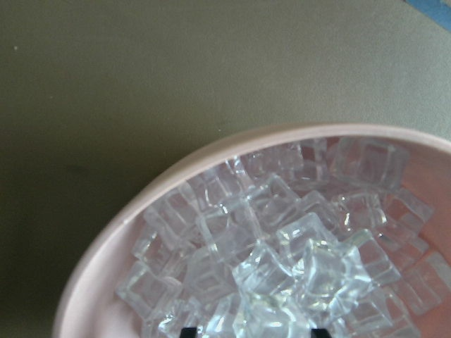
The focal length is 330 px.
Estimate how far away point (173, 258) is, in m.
0.166
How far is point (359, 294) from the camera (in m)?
0.159
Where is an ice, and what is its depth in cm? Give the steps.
Pixel: (367, 161)
Edge pixels: (336, 152), (402, 173)
Span in the image = √((402 - 336)² + (173 - 152)²) = 69 px
True span ≈ 2.9 cm
Distance from the camera = focal length × true span / span in the image = 330 × 2.9 / 69 = 13.9 cm
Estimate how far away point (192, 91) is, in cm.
18.4
